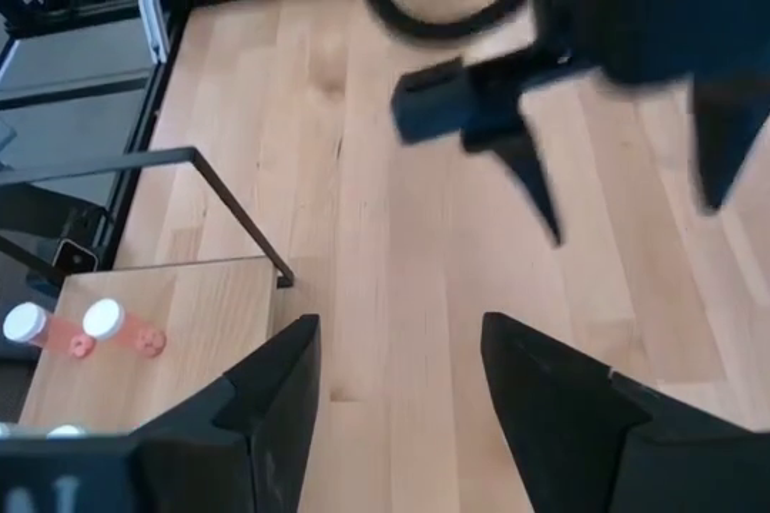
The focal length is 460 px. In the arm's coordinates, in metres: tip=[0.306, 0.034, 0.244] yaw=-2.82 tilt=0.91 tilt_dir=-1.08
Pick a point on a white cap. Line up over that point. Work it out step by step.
White cap: pixel (27, 318)
Going straight down, the gripper lands at: (461, 460)
Offset right in the picture ≈ -0.286 m
Offset up in the picture ≈ 0.085 m
Picture right, in the arm's axes = (cos(yaw), sin(yaw)) = (cos(-2.82), sin(-2.82)) = (-0.949, -0.316)
Picture up, in the arm's axes = (-sin(yaw), cos(yaw)) = (0.316, -0.949)
Move = offset right × picture right + offset up × picture up = -0.286 × (-0.949, -0.316) + 0.085 × (0.316, -0.949) = (0.298, 0.010) m
Goal = tip + move = (0.306, 0.034) + (0.298, 0.010) = (0.604, 0.044) m
Distance to move = √(0.298² + 0.010²) = 0.298 m
Lined up already (within 0.02 m)? 0.298 ≥ 0.02, so no
